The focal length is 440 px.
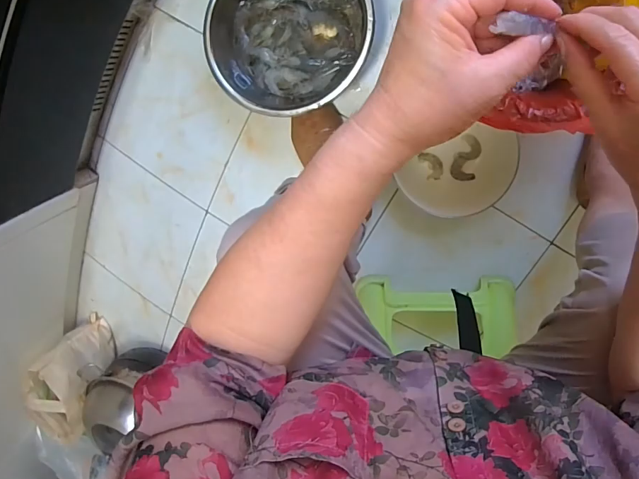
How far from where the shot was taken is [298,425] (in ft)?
0.806

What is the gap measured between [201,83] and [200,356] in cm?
60.9

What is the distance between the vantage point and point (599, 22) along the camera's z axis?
17.0 centimetres

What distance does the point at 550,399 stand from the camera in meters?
0.271

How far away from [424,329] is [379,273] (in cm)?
14.9

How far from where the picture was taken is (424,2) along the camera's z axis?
190 millimetres

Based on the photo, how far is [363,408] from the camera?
286mm

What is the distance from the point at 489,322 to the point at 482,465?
478 mm

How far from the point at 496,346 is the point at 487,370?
0.369 metres

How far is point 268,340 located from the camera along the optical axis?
29.8 cm

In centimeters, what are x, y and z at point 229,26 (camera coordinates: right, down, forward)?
(-16.9, -34.9, 66.6)

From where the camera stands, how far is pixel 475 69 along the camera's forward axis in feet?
0.652

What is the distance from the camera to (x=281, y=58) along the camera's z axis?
2.236 feet

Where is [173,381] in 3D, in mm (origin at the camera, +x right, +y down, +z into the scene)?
(-95, 88, 254)

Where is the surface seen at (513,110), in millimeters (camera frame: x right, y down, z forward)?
(192, -130, 393)

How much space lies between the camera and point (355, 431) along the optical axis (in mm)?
258
